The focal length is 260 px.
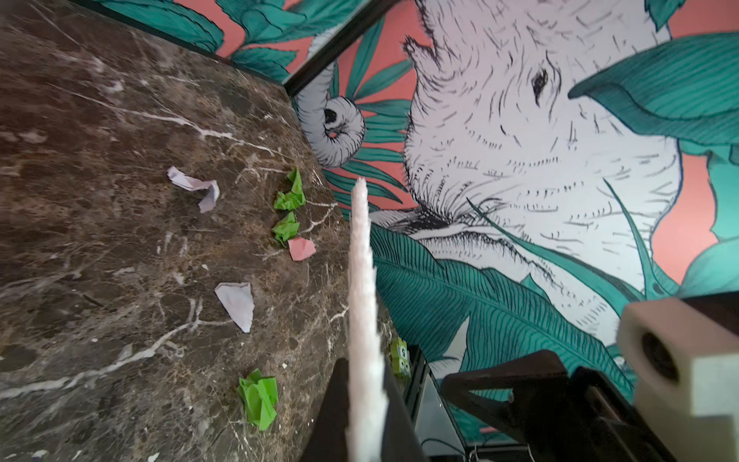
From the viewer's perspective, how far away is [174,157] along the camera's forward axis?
12.95 inches

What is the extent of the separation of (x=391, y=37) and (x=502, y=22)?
0.228 m

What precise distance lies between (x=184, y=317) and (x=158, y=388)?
61 millimetres

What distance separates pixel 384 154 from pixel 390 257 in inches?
9.67

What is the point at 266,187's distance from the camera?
0.448 meters

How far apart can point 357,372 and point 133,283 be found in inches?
10.88

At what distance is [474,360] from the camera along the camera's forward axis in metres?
0.642

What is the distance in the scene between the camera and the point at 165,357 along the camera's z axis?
245 mm

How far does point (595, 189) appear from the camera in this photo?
49.1cm

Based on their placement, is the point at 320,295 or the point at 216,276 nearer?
the point at 216,276

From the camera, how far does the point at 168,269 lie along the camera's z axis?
0.906 ft

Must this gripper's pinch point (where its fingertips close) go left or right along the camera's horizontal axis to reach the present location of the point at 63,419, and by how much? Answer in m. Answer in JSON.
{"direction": "left", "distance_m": 0.213}

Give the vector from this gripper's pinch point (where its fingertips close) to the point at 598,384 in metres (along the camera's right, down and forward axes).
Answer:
(0.151, 0.045, 0.071)

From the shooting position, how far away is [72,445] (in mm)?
184

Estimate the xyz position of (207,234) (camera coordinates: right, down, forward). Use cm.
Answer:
(-19.5, 1.3, 32.7)

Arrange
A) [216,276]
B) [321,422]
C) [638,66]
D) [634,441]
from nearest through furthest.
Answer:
[321,422], [634,441], [216,276], [638,66]

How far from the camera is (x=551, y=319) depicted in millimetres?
558

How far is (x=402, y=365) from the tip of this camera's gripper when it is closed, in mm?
524

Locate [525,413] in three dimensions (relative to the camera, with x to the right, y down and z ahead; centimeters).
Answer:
(11.2, 12.2, 17.8)

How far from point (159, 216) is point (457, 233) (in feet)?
1.803

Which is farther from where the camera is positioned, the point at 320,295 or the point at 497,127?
the point at 497,127

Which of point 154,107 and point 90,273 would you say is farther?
point 154,107

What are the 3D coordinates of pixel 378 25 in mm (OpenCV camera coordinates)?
(37, -426, 599)

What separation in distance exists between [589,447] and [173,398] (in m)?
0.318

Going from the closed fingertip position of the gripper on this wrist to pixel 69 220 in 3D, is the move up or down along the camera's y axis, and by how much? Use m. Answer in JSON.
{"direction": "up", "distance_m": 0.053}

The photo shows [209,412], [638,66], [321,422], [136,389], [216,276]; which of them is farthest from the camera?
[638,66]

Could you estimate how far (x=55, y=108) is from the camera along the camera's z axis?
24.8cm
